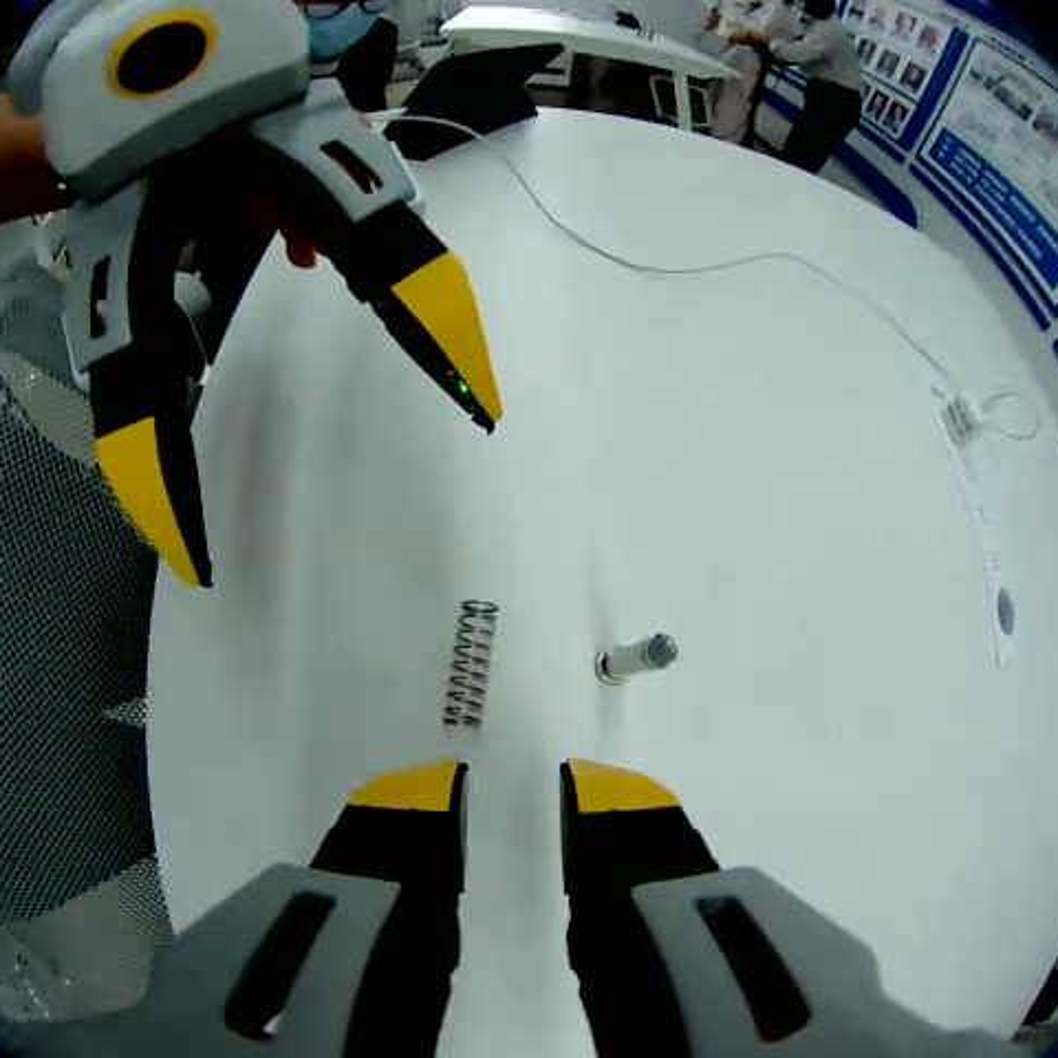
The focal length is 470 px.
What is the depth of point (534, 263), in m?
0.277
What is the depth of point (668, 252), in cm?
29.6
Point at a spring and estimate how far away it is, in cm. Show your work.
Position in the image: (466, 706)
Endpoints: (462, 726), (479, 599)
Size in pixels = sqrt((479 - 462)^2 + (726 - 599)^2) = 128 px
Actual size: about 5.4 cm
Distance from the camera = focal length * actual size / size in pixels = 470 * 5.4 / 128 = 19.8 cm
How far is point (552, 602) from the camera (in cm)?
20.0
